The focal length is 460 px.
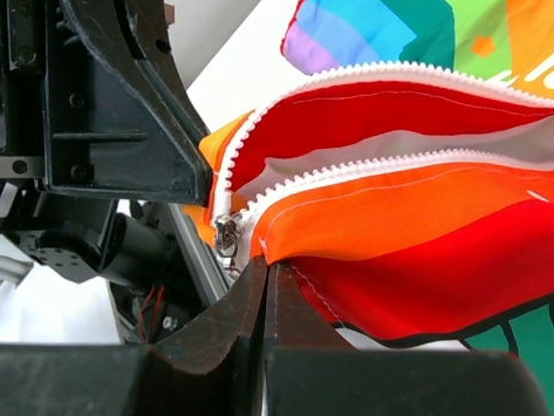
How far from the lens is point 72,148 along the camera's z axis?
19.5cm

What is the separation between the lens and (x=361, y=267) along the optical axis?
0.145 metres

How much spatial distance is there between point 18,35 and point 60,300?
1.545ft

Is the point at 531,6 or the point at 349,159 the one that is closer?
the point at 349,159

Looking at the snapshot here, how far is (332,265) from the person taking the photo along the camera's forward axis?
14.5cm

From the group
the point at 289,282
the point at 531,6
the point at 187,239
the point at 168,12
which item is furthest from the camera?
the point at 187,239

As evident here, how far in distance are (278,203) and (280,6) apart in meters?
0.487

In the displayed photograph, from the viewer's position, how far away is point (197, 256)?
43.6cm

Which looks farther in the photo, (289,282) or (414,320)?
(414,320)

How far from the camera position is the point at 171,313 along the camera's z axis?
41.8cm

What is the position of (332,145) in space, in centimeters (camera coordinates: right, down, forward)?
(2.0, -2.3, 16.8)

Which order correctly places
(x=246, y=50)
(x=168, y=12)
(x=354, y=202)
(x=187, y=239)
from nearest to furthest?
(x=354, y=202) → (x=168, y=12) → (x=187, y=239) → (x=246, y=50)

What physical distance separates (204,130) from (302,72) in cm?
31.9

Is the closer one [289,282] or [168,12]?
[289,282]

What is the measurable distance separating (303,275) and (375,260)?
0.075ft

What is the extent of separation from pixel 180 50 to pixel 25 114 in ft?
1.563

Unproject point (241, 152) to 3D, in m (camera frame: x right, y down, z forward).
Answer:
(-0.012, -0.018, 0.154)

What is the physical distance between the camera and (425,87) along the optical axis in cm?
16.8

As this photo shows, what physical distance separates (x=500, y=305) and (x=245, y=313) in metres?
0.131

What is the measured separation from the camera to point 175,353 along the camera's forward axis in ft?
0.241

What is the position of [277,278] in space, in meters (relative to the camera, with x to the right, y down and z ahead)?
(0.000, 0.018, 0.121)

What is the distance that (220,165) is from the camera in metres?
0.156

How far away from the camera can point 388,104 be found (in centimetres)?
16.8
